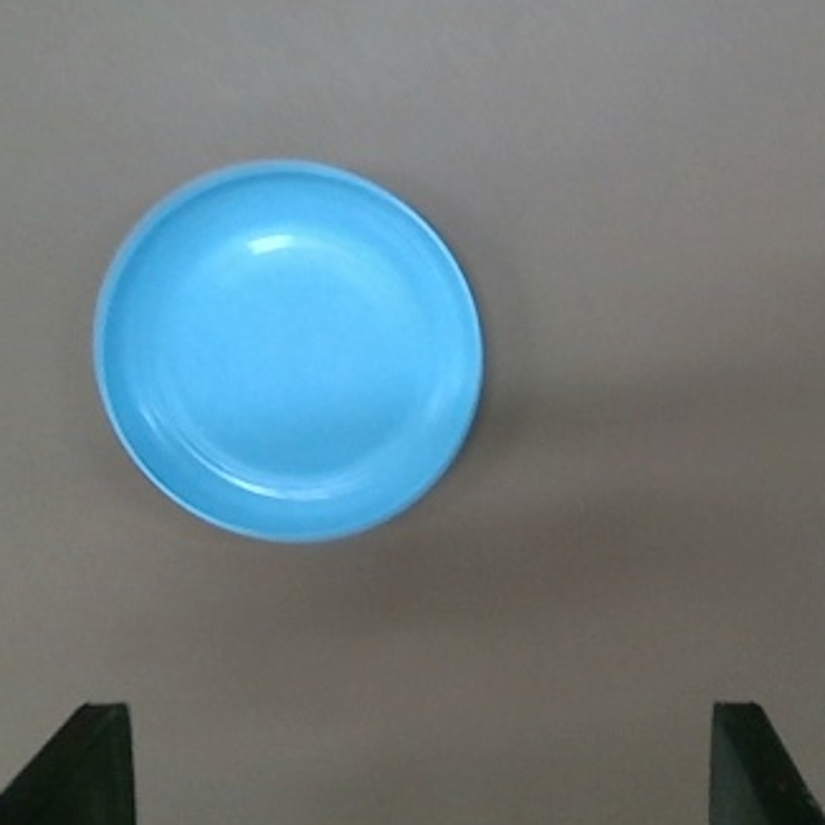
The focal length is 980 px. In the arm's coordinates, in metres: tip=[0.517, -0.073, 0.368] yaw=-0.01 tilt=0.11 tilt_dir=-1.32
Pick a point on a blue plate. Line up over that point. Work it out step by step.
Blue plate: at (289, 347)
Where the gripper would land: (447, 339)
Gap right in the image ≈ -0.084 m
Gap up in the image ≈ -0.004 m
Image right, in the arm's axes = (cos(yaw), sin(yaw)) = (cos(-0.01), sin(-0.01)) = (1.000, -0.010)
Image up, in the arm's axes = (-sin(yaw), cos(yaw)) = (0.010, 1.000)
Move = gap right · image right + gap up · image up = -0.084 · (1.000, -0.010) + (-0.004) · (0.010, 1.000) = (-0.084, -0.003) m
Target = tip + move = (0.517, -0.073) + (-0.084, -0.003) = (0.433, -0.076) m
Length of the move = √((-0.084)² + (-0.003)²) = 0.084 m
Lined up already (within 0.02 m)? 0.084 ≥ 0.02, so no
